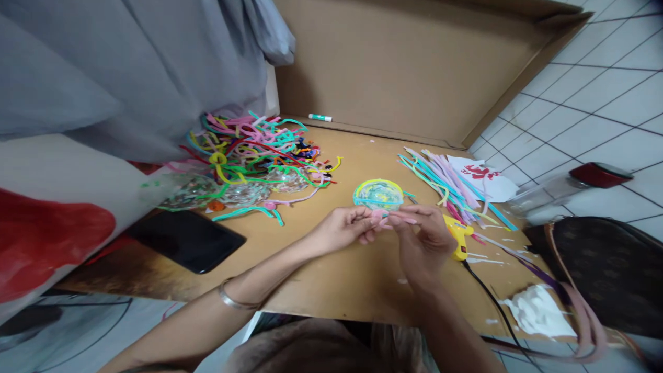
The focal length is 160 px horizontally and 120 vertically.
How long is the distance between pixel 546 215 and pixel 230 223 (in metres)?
0.745

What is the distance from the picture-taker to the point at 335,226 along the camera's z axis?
216 mm

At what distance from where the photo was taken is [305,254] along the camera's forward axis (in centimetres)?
21.0

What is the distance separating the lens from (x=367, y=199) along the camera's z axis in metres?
0.311

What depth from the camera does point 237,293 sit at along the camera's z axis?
0.663ft

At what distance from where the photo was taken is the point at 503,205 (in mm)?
418

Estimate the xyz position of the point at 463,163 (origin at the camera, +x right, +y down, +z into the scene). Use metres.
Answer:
(0.503, -0.113, 0.568)

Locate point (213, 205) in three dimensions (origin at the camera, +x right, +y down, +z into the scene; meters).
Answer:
(-0.240, 0.052, 0.368)

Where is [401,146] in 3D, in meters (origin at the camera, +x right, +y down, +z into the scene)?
(0.277, -0.208, 0.614)

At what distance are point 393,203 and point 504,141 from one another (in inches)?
23.50

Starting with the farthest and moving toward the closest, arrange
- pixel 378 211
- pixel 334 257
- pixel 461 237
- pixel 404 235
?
pixel 461 237 > pixel 334 257 > pixel 378 211 > pixel 404 235

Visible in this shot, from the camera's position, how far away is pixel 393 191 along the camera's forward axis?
1.009 feet

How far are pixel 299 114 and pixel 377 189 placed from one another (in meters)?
0.616

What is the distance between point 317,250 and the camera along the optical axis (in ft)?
0.681

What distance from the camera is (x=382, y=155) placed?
576mm

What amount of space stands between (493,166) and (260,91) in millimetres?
821

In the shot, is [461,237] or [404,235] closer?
[404,235]

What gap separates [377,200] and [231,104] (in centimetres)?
45.8

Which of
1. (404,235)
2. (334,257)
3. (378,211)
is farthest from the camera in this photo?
(334,257)

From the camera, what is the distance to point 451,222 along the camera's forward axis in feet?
1.095

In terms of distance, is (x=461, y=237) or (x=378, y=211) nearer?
(x=378, y=211)

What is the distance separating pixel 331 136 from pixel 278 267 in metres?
0.606

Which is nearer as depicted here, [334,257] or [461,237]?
[334,257]
